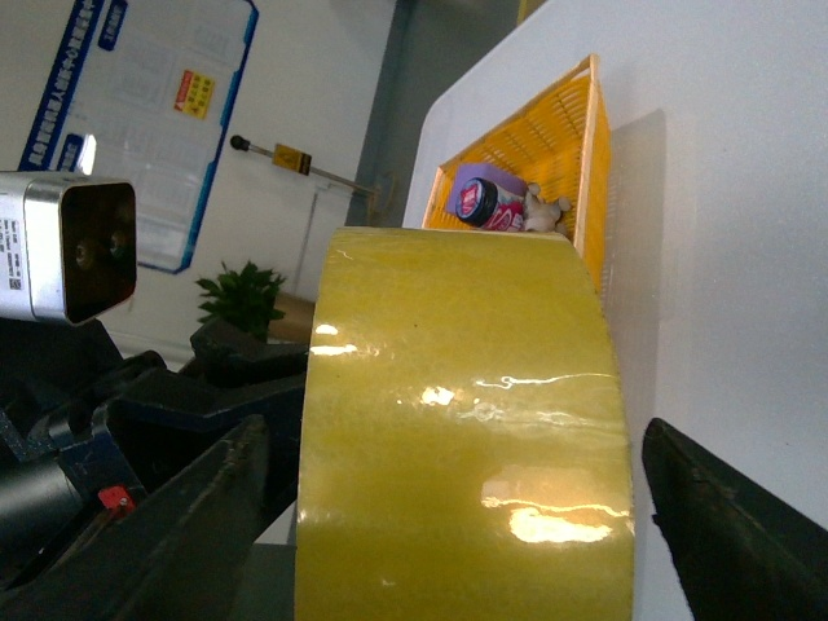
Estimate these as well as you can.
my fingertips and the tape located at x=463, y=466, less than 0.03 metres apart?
yes
